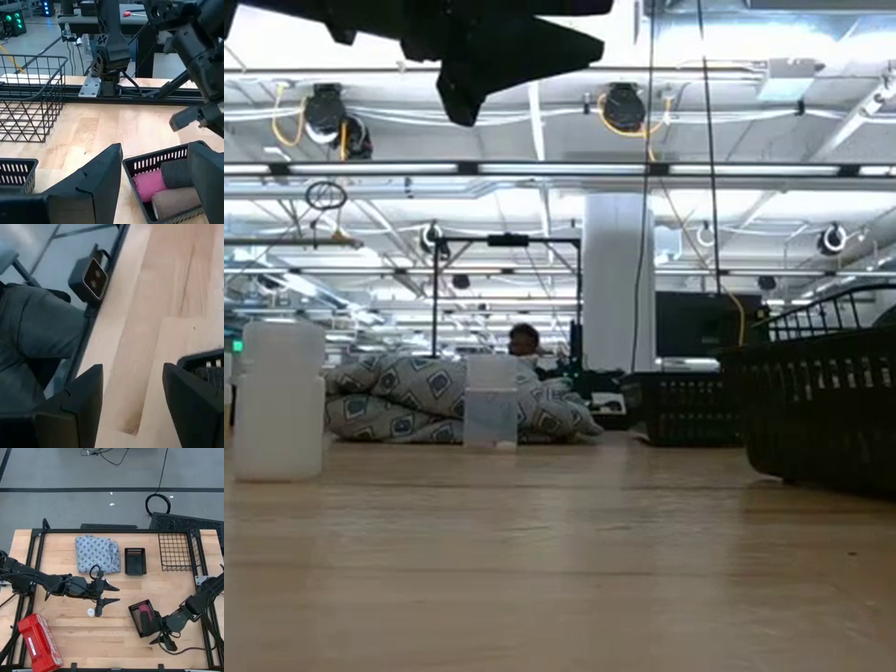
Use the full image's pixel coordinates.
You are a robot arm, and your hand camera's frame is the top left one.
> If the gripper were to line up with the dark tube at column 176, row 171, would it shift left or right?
right
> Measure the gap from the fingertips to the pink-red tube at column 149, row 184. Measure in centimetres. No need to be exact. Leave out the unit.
22
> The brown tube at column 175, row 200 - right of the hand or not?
yes
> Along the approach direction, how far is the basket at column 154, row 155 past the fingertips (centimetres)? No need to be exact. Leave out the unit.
20
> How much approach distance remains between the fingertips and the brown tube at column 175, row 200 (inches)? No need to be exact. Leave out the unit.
5
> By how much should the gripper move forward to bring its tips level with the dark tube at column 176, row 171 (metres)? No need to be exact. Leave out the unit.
0.16
